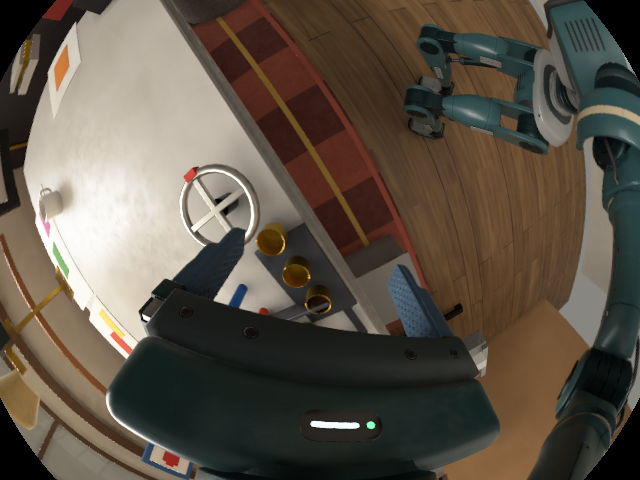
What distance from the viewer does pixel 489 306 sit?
1.487 meters

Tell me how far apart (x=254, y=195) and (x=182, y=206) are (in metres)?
0.138

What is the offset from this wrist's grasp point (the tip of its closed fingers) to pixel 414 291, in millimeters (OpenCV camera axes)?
(58, 18, -30)

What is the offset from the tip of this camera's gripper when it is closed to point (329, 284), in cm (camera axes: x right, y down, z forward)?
(1.9, 7.9, 28.8)

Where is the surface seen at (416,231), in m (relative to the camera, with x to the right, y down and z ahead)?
(0.581, -0.051, 1.205)

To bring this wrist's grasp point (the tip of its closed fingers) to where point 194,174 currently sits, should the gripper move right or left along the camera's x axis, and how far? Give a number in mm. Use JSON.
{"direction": "left", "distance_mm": 201}

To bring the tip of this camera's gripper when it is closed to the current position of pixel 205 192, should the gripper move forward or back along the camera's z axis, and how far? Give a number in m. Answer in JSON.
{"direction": "forward", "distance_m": 0.157}

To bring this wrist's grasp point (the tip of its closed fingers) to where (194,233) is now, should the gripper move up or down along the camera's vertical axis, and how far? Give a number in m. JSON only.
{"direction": "up", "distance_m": 0.025}

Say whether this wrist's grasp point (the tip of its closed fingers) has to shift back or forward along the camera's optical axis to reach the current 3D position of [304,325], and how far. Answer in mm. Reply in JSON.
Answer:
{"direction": "back", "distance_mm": 90}

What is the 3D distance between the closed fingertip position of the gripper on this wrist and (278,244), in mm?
262

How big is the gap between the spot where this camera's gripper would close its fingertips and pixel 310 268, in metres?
0.268

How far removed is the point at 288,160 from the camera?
103.7 cm

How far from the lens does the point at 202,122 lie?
32.0 centimetres

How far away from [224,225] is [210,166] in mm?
100

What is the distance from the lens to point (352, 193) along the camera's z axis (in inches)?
43.48

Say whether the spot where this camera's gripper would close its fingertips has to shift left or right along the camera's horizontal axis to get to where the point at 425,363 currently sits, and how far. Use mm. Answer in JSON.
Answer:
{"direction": "right", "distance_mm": 34}

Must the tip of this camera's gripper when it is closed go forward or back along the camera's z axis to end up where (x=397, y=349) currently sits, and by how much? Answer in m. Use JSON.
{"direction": "back", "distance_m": 0.092}

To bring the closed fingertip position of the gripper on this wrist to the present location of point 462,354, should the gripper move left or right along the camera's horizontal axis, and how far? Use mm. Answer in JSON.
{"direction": "right", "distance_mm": 53}

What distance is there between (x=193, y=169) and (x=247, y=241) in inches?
5.93

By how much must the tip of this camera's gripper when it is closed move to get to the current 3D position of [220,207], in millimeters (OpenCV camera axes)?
(-161, -66, 168)
